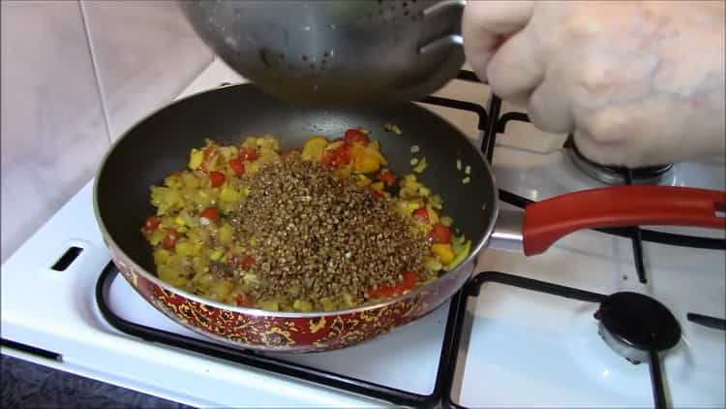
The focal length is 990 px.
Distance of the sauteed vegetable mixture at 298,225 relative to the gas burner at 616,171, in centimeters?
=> About 25.7 cm.
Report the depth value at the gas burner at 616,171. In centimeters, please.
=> About 76.6 cm.
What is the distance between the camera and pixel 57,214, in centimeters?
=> About 69.9 cm.
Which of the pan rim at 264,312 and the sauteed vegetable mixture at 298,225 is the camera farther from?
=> The sauteed vegetable mixture.
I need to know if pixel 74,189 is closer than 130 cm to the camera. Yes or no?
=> Yes.
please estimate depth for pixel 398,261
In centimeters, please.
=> About 68.1 cm.
